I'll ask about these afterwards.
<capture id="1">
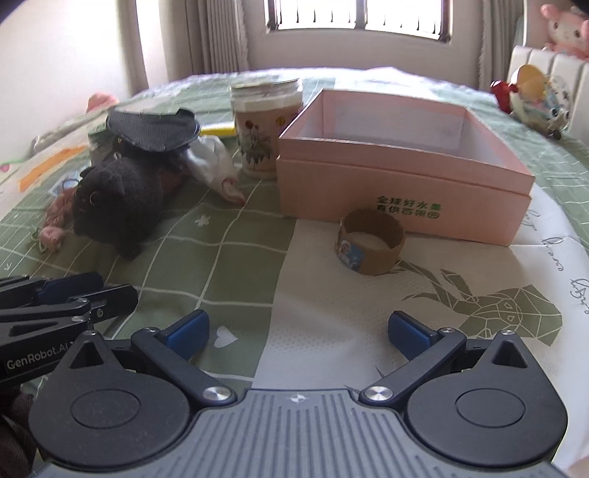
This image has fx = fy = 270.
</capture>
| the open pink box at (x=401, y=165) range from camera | 17.0 cm |
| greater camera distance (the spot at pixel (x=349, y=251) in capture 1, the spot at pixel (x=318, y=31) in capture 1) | the spot at pixel (x=318, y=31) in capture 1 |
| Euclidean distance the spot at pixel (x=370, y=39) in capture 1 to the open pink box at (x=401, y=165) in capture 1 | 206.1 cm |
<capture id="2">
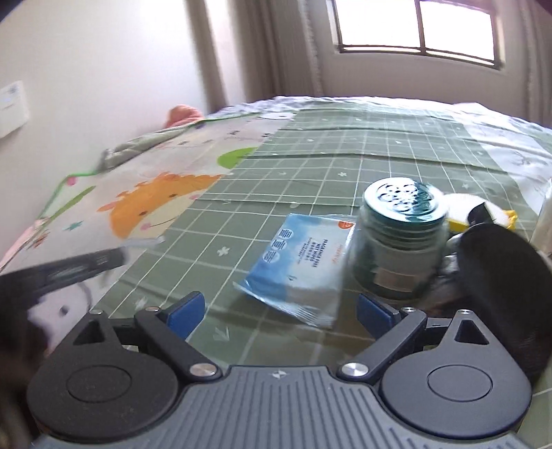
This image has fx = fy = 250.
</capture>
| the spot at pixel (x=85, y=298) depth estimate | 22.8 cm |
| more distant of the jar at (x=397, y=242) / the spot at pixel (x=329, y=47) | the spot at pixel (x=329, y=47) |
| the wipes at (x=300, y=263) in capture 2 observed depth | 22.0 cm |
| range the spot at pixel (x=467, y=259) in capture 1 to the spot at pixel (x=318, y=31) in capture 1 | 212.3 cm |
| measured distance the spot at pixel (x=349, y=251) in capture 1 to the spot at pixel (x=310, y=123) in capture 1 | 16.0 cm |
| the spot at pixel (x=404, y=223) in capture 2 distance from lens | 14.9 cm |
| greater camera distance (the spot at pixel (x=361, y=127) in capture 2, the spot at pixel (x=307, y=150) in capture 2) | the spot at pixel (x=361, y=127) in capture 2 |
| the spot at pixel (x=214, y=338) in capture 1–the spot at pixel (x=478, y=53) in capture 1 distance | 236.6 cm |
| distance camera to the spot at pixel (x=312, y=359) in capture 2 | 15.8 cm |
